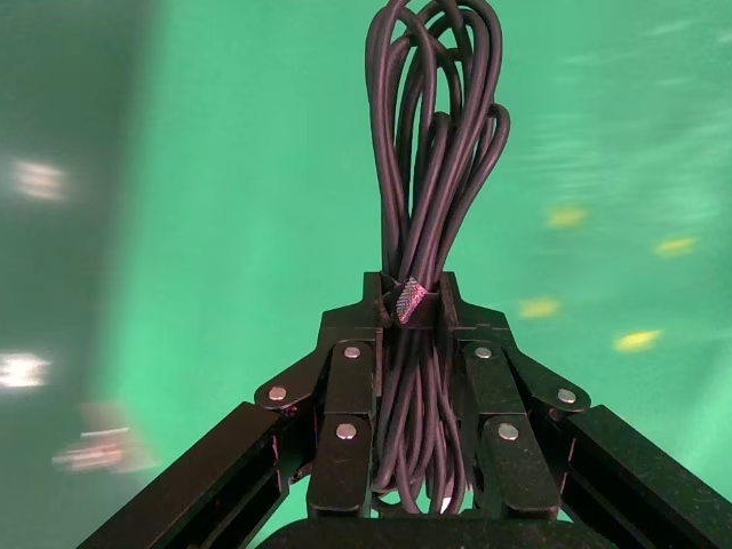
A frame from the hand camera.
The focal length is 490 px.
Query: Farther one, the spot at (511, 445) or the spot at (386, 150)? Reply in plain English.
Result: The spot at (386, 150) is the farther one.
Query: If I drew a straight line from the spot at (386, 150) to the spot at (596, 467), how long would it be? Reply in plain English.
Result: About 96 mm apart.
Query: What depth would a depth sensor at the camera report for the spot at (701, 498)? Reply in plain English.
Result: The spot at (701, 498) sits about 80 mm away.
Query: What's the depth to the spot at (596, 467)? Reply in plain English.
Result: Depth: 93 mm.
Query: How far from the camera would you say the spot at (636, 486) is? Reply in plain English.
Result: It's roughly 84 mm from the lens.
